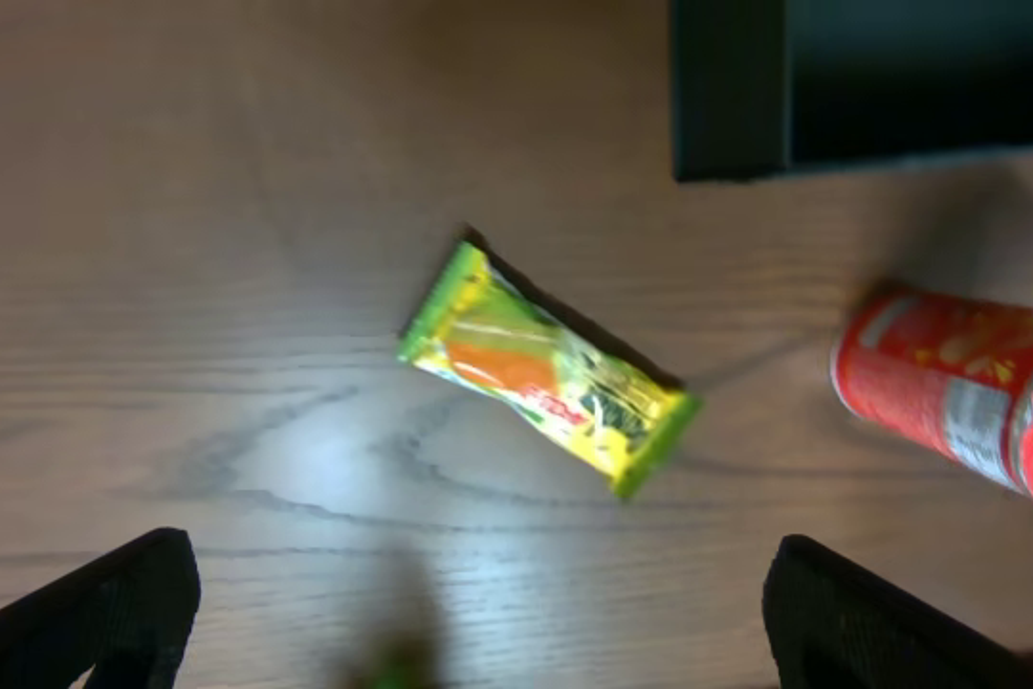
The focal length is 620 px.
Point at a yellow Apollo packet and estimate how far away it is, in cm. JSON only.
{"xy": [486, 341], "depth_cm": 26.0}
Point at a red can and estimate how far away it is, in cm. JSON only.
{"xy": [955, 370], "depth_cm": 22.7}
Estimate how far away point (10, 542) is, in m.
0.285
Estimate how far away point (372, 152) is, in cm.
25.9
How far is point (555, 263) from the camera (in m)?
0.275
